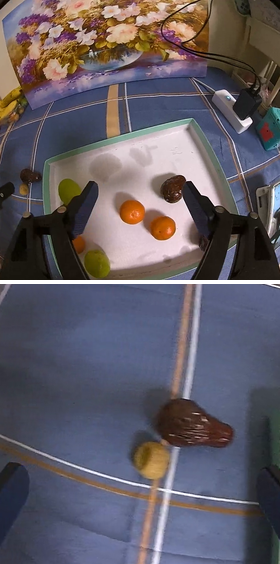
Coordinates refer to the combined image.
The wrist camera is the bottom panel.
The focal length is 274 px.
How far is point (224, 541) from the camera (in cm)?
16.1
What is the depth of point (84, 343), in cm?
22.5
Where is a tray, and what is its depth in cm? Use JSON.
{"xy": [276, 428], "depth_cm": 17.7}
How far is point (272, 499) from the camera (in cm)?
8.8
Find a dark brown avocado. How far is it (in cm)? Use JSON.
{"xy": [191, 430], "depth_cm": 17.1}
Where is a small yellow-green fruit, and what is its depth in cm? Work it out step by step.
Position in the image: (152, 460)
Opposite edges: (151, 441), (151, 480)
Apparent size = 480 - 441 = 39 px
Actual size: about 2.6 cm
Distance = focal length * actual size / apparent size = 274 * 2.6 / 39 = 18.3 cm
